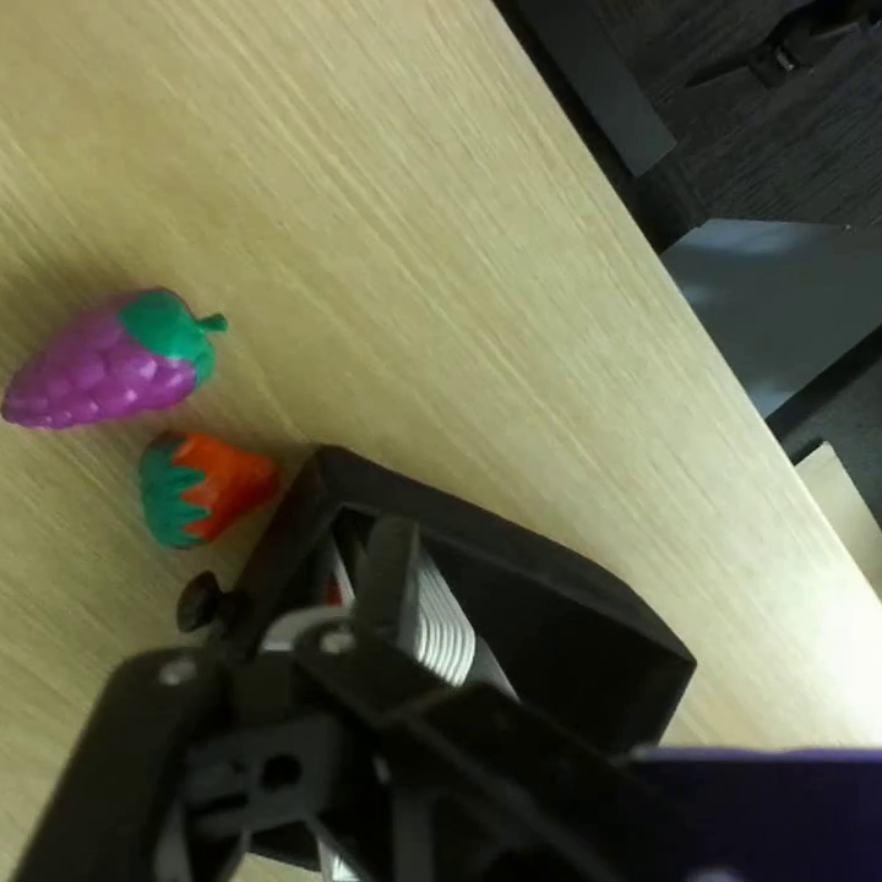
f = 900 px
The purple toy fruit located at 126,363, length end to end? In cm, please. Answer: Looks like 6.8 cm.
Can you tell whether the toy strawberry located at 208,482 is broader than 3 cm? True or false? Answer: True.
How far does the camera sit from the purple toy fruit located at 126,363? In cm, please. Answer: Around 29.7 cm.
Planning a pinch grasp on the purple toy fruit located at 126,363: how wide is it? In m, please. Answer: 0.037 m or so.
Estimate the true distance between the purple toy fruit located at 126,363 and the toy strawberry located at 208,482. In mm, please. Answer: About 50 mm.
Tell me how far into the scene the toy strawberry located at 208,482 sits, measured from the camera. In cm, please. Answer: I'd say 31.8 cm.
